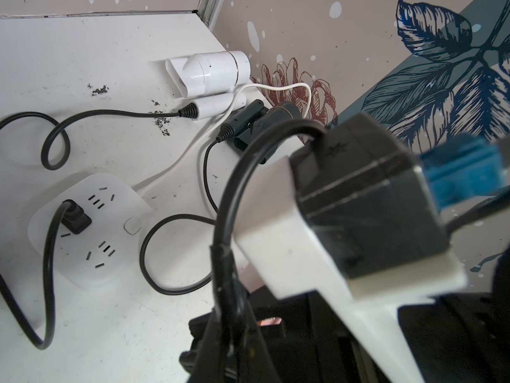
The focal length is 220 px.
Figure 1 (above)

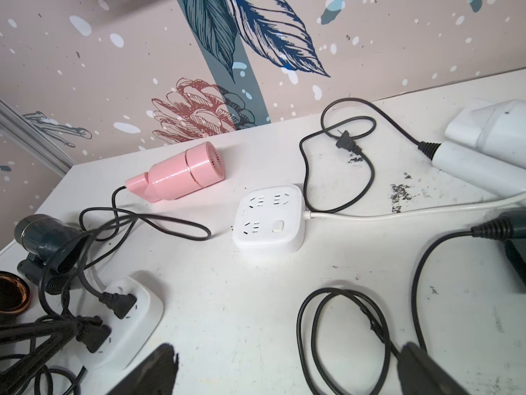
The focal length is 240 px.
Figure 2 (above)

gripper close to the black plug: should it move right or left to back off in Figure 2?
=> right
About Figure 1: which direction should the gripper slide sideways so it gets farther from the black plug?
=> right
